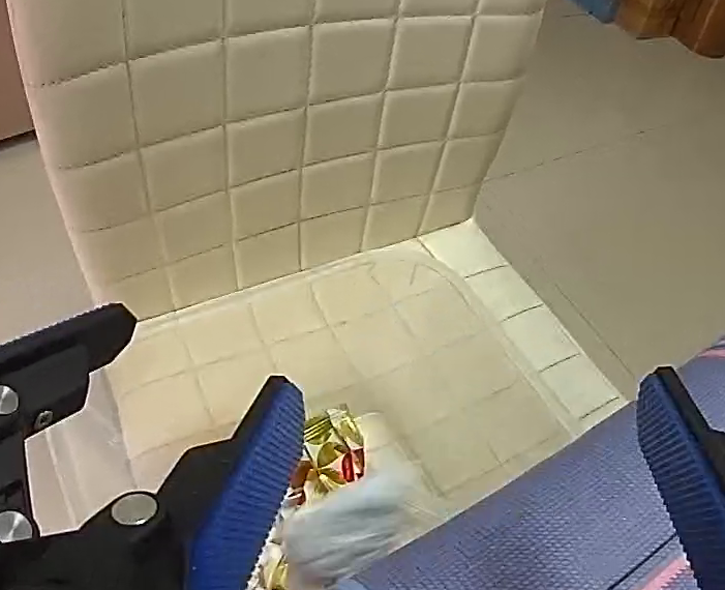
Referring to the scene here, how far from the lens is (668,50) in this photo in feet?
6.14

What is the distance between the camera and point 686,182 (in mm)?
1454

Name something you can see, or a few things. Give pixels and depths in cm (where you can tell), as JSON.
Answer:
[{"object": "white tissue wad", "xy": [358, 530]}, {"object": "wrappers", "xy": [332, 447], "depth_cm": 38.2}]

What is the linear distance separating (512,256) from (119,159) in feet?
3.20

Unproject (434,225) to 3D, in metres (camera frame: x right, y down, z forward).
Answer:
(0.072, -0.069, 0.629)

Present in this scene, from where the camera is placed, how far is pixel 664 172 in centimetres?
146.9

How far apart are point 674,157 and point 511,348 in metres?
1.24

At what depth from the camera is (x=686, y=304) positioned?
3.993 ft

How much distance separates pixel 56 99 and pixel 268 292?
0.28 metres

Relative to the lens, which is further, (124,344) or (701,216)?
(701,216)

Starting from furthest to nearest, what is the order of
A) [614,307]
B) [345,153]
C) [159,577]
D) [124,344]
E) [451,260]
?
[614,307] > [451,260] > [345,153] > [124,344] > [159,577]

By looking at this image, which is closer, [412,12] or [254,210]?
[412,12]

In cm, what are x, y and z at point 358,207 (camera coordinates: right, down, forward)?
(-0.4, -7.6, 55.6)

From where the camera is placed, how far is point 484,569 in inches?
6.12

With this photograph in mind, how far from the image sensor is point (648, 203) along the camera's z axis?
1390 mm

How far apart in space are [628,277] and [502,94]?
87.2 centimetres

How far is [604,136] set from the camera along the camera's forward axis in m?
1.53

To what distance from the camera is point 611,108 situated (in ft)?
5.27
